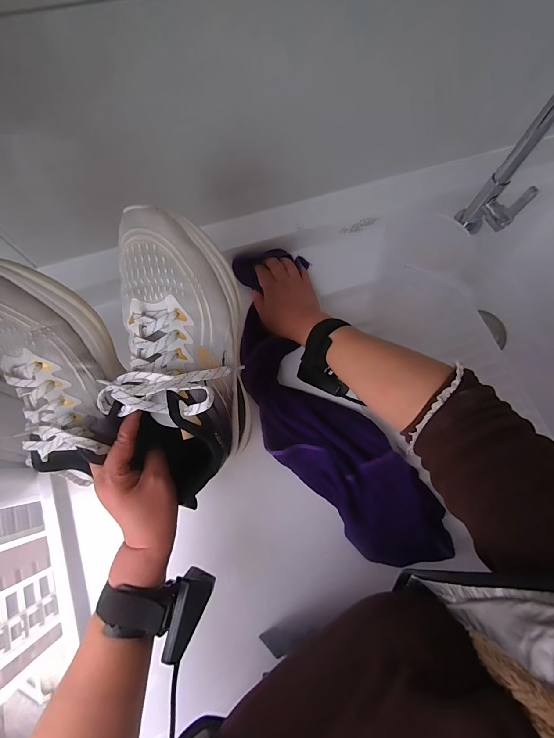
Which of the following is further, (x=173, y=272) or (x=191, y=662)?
(x=191, y=662)

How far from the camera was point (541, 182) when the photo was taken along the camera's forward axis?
2.348 ft

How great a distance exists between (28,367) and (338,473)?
36.2 cm

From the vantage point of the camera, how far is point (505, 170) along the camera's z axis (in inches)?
18.96

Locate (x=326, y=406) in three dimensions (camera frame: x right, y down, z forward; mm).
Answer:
(70, 53, 467)

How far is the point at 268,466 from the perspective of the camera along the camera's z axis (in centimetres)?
49.0

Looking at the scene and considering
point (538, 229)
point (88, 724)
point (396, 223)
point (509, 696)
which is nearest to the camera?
point (509, 696)

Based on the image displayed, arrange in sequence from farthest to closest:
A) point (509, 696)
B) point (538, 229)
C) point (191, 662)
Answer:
point (538, 229)
point (191, 662)
point (509, 696)

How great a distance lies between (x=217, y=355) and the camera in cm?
31.9

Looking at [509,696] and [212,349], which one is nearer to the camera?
[509,696]

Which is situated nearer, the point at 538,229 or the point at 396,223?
the point at 396,223

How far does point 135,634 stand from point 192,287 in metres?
0.29

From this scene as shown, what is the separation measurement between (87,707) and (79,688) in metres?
0.01

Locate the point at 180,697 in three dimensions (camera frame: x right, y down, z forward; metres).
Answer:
(-0.104, 0.354, 0.359)

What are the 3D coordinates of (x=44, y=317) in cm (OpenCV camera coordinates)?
(-19.7, -4.4, 28.4)

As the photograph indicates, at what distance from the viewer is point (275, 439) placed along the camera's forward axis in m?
0.45

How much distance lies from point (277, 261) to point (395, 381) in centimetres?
28.1

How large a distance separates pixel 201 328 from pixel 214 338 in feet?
0.05

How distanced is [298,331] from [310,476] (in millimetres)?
198

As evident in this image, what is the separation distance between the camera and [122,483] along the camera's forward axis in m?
0.29

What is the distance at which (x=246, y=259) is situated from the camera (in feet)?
1.69

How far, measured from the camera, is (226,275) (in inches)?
12.33

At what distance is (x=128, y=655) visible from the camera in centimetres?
27.1
